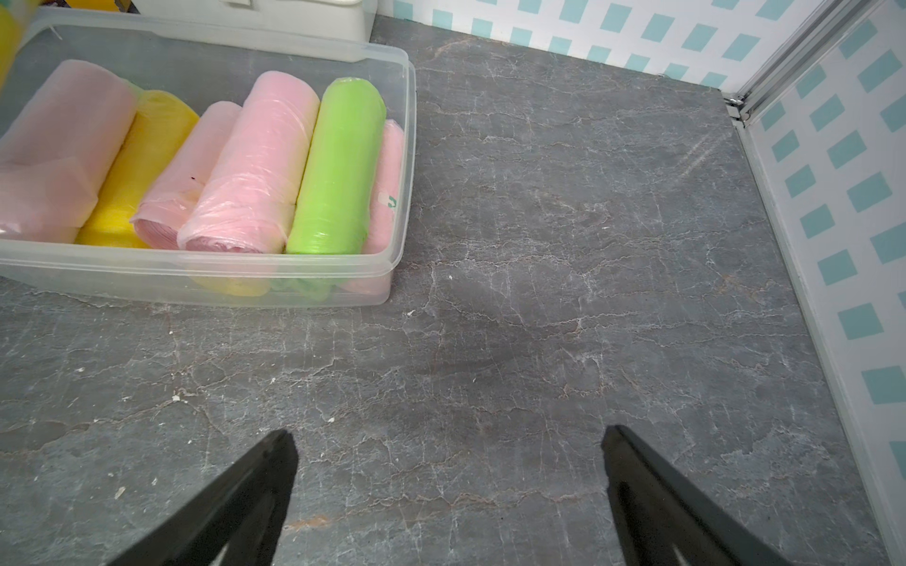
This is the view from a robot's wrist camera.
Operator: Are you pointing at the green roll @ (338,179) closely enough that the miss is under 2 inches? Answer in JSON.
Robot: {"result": false}
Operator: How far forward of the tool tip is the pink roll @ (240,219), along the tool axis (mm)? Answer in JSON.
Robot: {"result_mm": 120}
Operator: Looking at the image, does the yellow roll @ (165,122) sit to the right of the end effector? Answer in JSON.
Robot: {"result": false}
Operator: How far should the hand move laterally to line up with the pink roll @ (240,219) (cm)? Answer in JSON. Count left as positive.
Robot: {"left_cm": 12.4}
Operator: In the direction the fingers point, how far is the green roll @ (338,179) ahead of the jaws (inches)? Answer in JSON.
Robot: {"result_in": 6.2}
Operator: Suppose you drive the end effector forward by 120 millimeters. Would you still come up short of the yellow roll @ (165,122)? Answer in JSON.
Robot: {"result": true}
